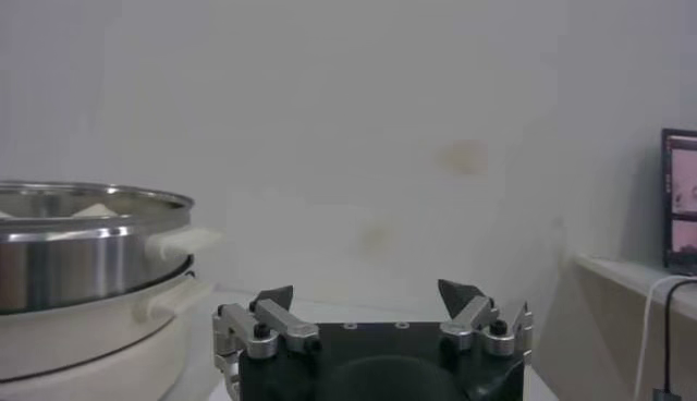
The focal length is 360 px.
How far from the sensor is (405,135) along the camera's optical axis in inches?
26.97

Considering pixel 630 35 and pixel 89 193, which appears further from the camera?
pixel 630 35

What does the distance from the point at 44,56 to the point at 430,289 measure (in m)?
0.92

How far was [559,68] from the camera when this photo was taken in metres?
0.66

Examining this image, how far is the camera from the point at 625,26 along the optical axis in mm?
649

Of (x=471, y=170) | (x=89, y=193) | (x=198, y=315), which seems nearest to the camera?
(x=89, y=193)

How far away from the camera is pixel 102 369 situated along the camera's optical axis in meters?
0.32

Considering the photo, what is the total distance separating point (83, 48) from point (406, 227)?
0.75 metres

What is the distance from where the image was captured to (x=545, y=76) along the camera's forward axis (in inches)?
26.06

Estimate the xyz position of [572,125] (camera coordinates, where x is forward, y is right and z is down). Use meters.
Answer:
(0.670, 0.416, -0.153)

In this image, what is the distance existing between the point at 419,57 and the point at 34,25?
779 mm

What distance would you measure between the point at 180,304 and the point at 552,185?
2.166 ft

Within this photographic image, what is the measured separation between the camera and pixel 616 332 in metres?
0.71

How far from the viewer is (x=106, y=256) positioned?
0.31 m

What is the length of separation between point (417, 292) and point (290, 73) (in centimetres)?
49.6

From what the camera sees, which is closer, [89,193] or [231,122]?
[89,193]

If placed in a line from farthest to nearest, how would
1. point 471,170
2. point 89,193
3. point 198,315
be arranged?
point 471,170 > point 198,315 > point 89,193

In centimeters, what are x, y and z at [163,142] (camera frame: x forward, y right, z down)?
(72.9, -38.3, -13.3)

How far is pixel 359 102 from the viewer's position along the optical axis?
68.3cm

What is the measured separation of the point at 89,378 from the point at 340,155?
1.650ft

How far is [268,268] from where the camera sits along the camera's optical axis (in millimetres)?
726

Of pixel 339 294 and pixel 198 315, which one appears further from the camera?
pixel 339 294

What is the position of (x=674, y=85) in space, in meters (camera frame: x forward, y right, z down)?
(0.656, 0.597, -0.225)
